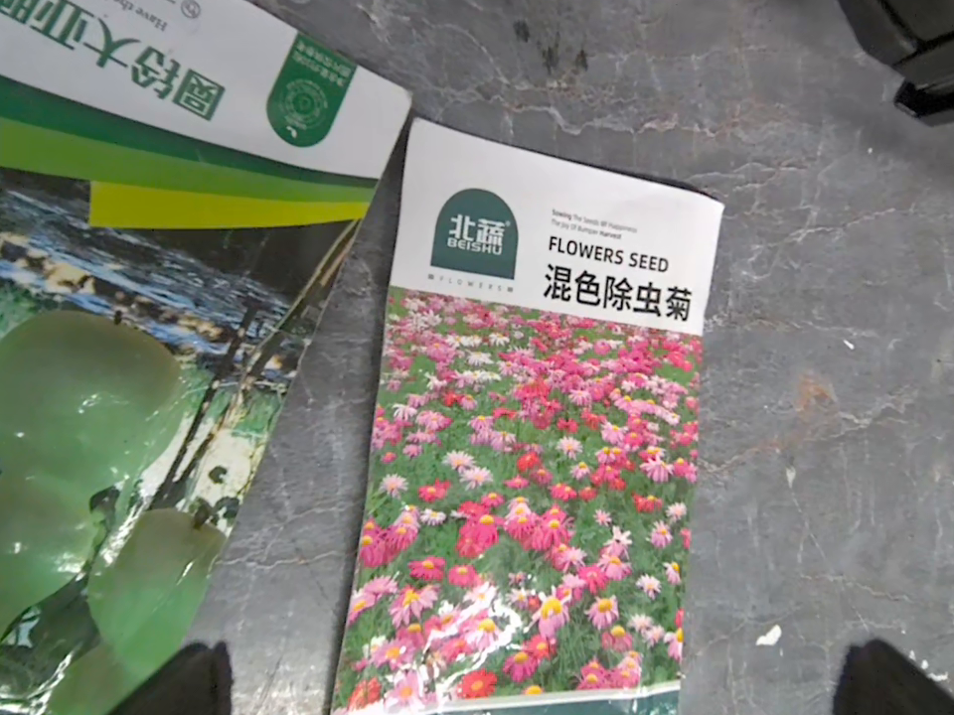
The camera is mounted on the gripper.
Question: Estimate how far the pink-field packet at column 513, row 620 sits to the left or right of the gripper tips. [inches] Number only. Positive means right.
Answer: -0.2

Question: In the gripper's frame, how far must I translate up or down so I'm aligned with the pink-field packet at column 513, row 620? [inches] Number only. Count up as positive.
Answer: -3.2

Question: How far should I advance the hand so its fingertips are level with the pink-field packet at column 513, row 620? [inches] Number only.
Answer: 2.7

